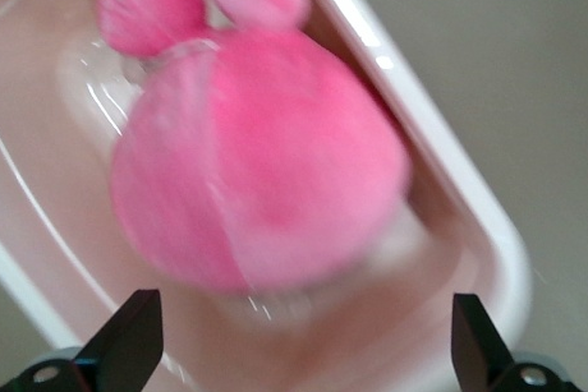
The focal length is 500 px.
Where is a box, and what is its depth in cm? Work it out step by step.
Pixel: (354, 35)
Edges: (12, 296), (390, 38)
Size in the image = √((390 - 12)² + (296 - 38)²) = 458 px
True size ≈ 24.1 cm
Depth = focal length × true size / size in the image = 500 × 24.1 / 458 = 26.3 cm
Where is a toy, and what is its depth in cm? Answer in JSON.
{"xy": [252, 174], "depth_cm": 23.6}
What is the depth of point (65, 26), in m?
0.365
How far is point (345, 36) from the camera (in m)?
0.281
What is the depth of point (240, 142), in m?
0.236
